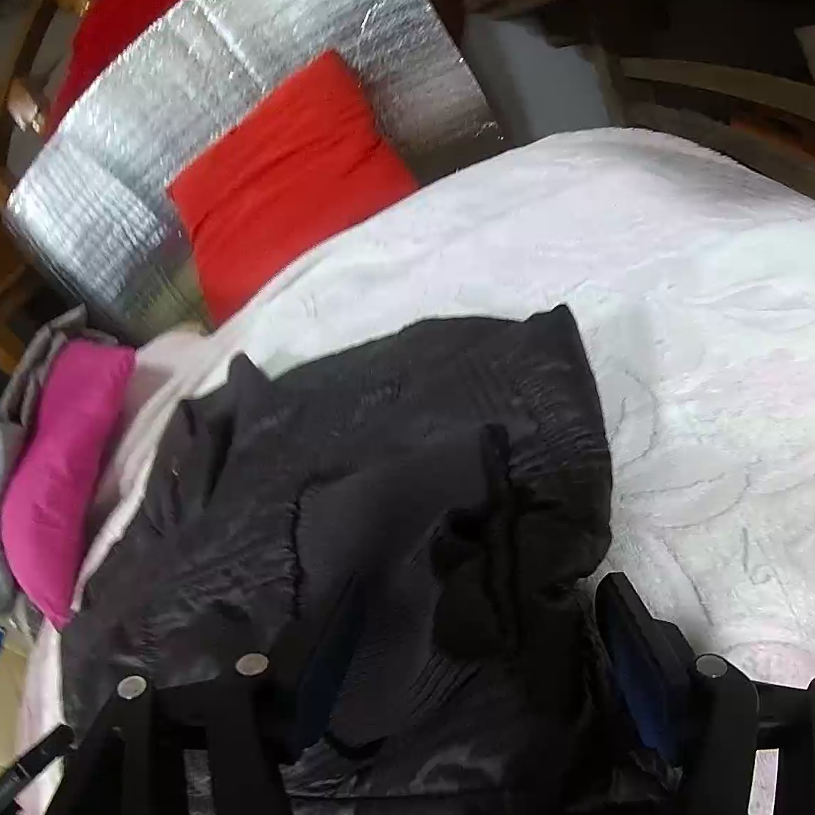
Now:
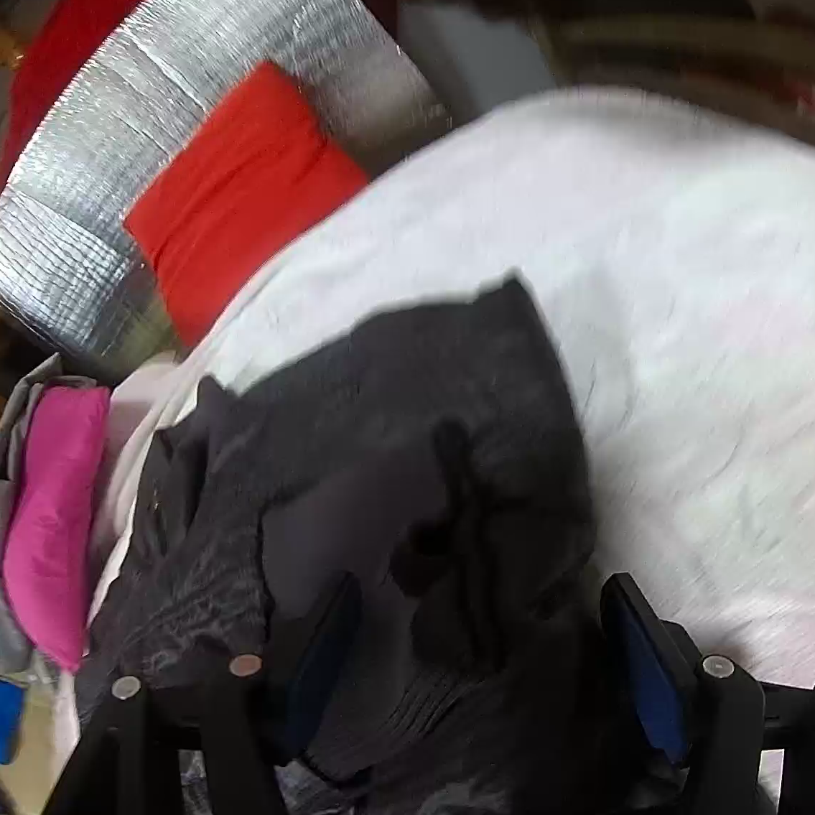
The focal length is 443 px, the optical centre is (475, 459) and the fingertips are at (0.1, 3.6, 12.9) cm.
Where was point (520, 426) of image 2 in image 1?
[557, 443]
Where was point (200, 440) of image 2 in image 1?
[227, 416]
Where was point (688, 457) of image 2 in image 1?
[699, 495]
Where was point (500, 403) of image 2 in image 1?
[541, 420]
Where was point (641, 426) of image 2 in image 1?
[660, 462]
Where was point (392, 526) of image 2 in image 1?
[428, 515]
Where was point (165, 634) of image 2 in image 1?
[178, 597]
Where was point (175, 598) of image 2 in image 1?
[194, 562]
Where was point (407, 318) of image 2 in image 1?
[458, 328]
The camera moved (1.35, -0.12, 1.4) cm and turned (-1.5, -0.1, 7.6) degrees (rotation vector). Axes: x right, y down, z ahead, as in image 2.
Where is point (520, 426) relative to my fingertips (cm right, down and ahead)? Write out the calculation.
In image 1: (557, 443)
Lens distortion: small
Corrected for the turn = (557, 443) rotated by (1.5, 0.1, -7.6) degrees = (554, 421)
Parallax in x = 554 - 520 = 34 px
Pixels from centre = 554 - 475 = 79 px
Depth = (focal length × move right - pixels from centre × move ahead) / parallax = (443 × 1.35 - 79 × 1.4) / 34 = (598.05 - 110.6) / 34 = 487.45 / 34 = 14.3 cm
Right of the camera = (x - centre x) × depth / focal length = (520 - 475) × 14.3 / 443 = 1.5 cm
Down from the camera = (y - centre y) × depth / focal length = (426 - 459) × 14.3 / 443 = -1.1 cm
Offset = (right, down, depth) - fingertips = (1.5, -1.1, 14.3) - (0.1, 3.6, 12.9) = (1.4, -4.7, 1.4) cm
Would the fingertips close on that exact spot? no
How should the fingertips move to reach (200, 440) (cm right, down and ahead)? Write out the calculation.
In image 1: (227, 416)
Lens distortion: too large to triangulate
Depth ≈ 27.9 cm
Right of the camera ≈ -20.1 cm
Down from the camera ≈ -1.4 cm
Offset = (right, down, depth) - fingertips = (-20.1, -1.4, 27.9) - (0.1, 3.6, 12.9) = (-20.2, -5.0, 15.0) cm
Would the fingertips close on that exact spot? no
